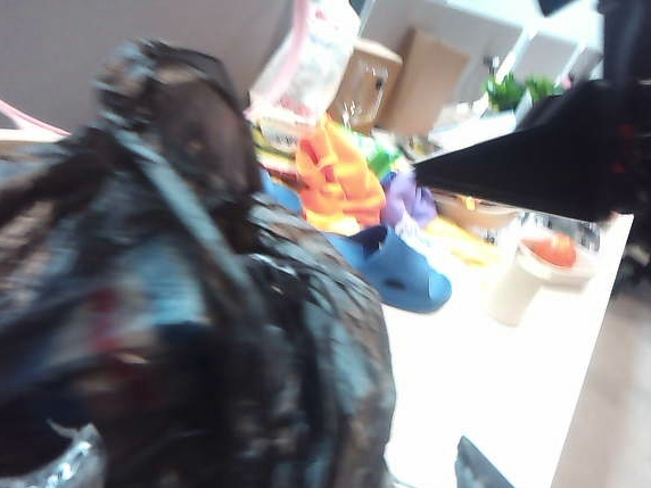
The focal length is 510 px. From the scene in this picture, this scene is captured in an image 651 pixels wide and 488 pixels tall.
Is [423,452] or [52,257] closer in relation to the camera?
[52,257]

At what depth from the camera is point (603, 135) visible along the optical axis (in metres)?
0.220

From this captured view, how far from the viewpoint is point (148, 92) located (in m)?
0.185

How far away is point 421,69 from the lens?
4.012 feet

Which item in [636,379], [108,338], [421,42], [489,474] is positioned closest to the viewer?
[489,474]

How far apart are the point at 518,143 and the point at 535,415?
516 mm

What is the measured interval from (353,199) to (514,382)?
0.374 meters

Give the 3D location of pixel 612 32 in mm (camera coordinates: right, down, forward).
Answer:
(121, -89, 219)

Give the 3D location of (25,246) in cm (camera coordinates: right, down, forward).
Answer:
(-9.2, 0.1, 15.9)

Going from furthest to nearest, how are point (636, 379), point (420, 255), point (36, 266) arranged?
point (636, 379) > point (420, 255) > point (36, 266)

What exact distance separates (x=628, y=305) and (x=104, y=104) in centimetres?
335.0

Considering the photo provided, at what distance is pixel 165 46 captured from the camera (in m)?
0.202

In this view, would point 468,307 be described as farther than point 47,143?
Yes

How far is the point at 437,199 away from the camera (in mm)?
952

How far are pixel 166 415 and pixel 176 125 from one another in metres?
0.128

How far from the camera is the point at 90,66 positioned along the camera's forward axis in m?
0.629

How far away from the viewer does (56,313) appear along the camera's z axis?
140 millimetres

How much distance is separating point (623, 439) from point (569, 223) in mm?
1235

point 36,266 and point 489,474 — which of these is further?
point 36,266

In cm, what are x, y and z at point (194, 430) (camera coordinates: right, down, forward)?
(-3.3, 4.7, 13.1)

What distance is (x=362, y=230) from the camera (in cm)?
77.0

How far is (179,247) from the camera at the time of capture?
14.6cm

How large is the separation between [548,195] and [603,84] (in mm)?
50
